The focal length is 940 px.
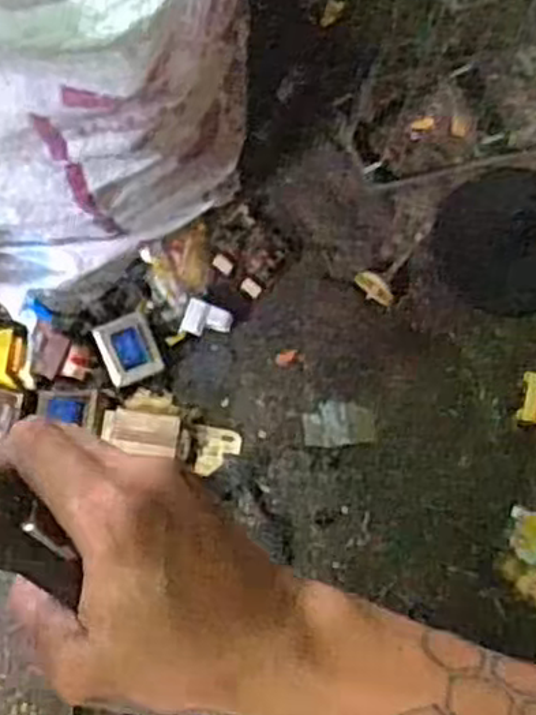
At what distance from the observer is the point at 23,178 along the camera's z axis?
0.545 m

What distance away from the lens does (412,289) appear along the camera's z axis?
0.783 meters

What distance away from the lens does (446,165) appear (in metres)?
0.800

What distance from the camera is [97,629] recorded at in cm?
26.7

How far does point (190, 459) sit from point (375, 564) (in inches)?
6.42

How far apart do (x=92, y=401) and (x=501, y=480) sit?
0.320m

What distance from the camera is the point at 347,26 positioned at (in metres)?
0.795

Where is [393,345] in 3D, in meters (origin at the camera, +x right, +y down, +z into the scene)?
(0.101, -0.009, 0.769)

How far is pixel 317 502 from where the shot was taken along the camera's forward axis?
2.394 ft

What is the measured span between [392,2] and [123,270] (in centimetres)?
30.5

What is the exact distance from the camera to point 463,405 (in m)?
0.752

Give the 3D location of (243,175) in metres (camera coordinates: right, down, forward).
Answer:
(-0.021, -0.153, 0.807)

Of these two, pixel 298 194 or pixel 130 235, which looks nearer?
pixel 130 235

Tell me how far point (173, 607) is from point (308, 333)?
0.503 m

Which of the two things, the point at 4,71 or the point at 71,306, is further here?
the point at 71,306

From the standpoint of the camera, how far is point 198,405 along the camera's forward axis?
742mm

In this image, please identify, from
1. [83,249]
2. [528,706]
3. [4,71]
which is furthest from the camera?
[83,249]

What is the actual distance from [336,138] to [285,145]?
0.042 m

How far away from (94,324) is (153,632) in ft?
1.597

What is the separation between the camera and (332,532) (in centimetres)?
72.4

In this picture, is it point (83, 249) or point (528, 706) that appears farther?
point (83, 249)

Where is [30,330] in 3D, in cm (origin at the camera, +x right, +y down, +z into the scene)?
(-18.3, -2.1, 71.6)

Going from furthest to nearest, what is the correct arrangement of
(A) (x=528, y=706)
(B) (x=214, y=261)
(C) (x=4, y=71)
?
(B) (x=214, y=261) > (C) (x=4, y=71) > (A) (x=528, y=706)
